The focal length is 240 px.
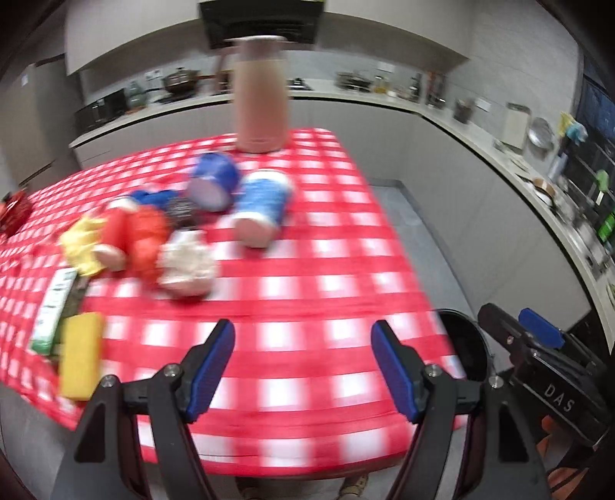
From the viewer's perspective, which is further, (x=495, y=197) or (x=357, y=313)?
(x=495, y=197)

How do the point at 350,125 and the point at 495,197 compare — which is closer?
the point at 495,197

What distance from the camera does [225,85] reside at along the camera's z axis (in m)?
1.36

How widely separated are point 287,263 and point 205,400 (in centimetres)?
20.3

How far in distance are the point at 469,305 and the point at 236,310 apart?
1535 mm

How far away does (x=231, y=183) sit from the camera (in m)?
0.31

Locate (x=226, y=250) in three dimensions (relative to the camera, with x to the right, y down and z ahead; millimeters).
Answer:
(-90, -13, 277)

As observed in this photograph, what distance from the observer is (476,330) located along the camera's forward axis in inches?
16.32

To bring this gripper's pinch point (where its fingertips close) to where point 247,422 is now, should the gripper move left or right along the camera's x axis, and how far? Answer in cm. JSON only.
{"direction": "left", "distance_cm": 4.3}

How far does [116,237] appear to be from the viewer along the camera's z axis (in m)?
0.23

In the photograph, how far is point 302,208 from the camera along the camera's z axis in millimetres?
336

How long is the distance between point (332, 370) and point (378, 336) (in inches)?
4.31

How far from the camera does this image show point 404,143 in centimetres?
164.7

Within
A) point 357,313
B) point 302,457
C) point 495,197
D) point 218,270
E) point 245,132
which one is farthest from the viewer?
point 495,197

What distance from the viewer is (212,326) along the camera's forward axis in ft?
0.70

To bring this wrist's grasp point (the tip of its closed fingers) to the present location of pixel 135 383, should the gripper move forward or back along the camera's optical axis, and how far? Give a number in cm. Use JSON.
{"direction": "back", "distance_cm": 6.4}

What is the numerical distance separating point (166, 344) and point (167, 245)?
0.323ft

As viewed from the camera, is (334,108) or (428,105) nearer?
(334,108)

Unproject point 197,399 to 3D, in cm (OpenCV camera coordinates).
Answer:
(-3.6, 4.9, 6.7)

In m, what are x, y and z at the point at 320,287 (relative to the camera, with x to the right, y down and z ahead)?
(0.022, 0.028, 0.248)

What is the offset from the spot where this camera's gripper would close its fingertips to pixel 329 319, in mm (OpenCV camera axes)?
(30, 22, 94)

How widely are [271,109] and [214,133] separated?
52.66 inches

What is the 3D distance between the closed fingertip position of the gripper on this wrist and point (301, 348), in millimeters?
86

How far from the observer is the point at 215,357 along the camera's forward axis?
0.293 feet

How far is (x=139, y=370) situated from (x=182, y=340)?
0.06 m

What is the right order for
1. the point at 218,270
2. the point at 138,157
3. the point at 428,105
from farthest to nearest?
the point at 428,105 → the point at 138,157 → the point at 218,270

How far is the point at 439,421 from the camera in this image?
0.05 metres
